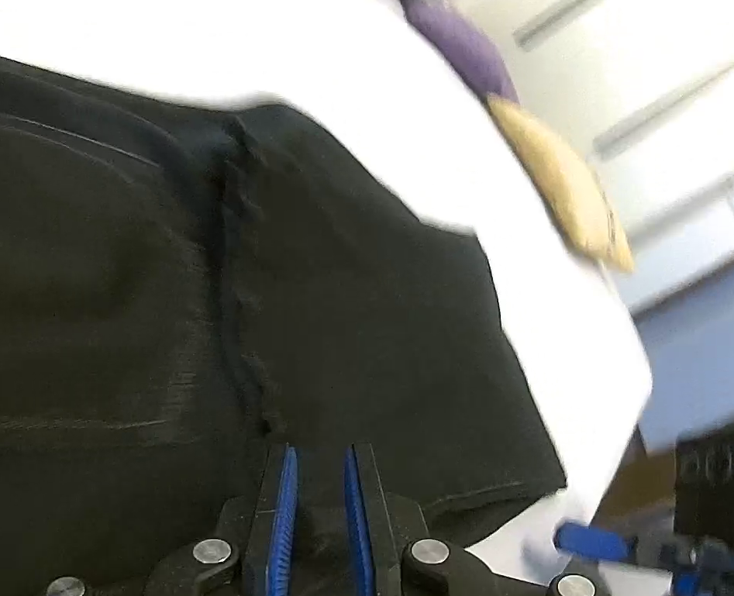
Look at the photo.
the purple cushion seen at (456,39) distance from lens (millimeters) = 1097
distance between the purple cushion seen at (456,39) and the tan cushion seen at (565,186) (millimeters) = 480
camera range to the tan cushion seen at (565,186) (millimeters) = 962
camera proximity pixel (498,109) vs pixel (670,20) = pixel (498,109)
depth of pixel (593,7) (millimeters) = 1979
